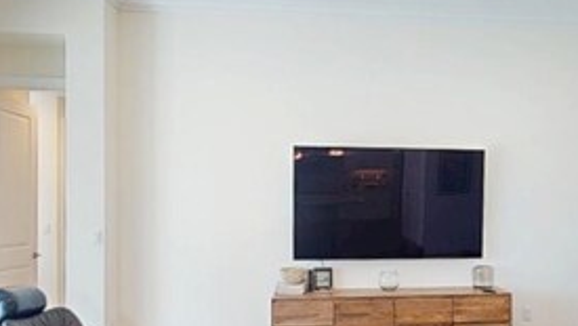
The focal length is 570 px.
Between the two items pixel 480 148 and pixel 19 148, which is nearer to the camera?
pixel 480 148

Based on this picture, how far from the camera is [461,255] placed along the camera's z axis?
15.0 ft

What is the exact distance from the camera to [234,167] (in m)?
4.77

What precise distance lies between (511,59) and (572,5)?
24.9 inches

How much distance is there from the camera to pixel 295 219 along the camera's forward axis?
4.62 m

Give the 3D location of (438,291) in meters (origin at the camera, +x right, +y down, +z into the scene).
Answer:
(1.21, 1.03, 4.38)

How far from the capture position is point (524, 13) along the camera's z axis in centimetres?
464

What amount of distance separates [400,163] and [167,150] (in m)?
1.87

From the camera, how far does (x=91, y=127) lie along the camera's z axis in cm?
450

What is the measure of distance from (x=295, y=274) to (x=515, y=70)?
2538mm

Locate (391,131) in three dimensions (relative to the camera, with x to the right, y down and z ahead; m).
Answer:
(0.89, -0.26, 4.73)

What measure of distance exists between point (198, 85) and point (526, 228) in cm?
297

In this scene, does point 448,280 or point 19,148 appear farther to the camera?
point 19,148

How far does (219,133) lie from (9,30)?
1635mm

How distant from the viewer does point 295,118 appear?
477 cm

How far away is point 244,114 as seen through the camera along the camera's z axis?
4796 mm

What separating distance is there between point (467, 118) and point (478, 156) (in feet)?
1.14

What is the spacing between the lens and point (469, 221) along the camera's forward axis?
4.57 metres

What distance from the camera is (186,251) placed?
4743mm

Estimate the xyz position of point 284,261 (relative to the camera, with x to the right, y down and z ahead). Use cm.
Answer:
(-1, 82, 469)
